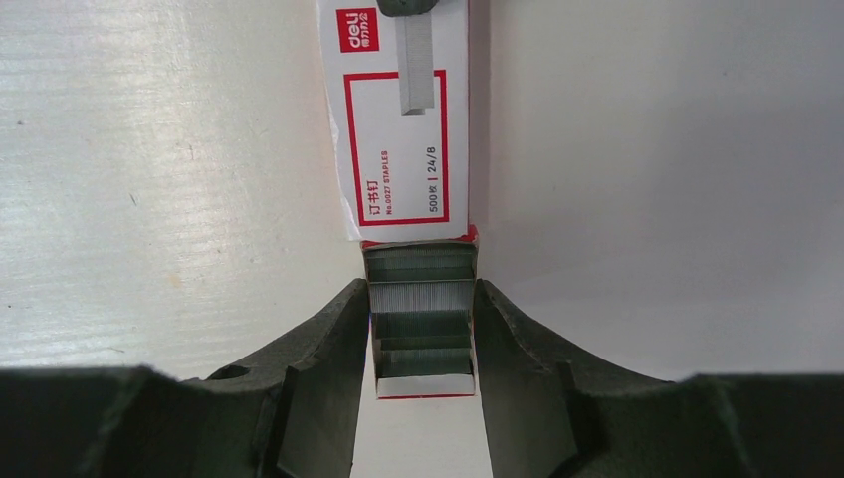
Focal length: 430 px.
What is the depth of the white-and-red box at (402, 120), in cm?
11.6
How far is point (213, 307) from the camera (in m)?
0.15
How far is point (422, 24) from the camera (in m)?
0.11
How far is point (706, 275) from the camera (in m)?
0.16
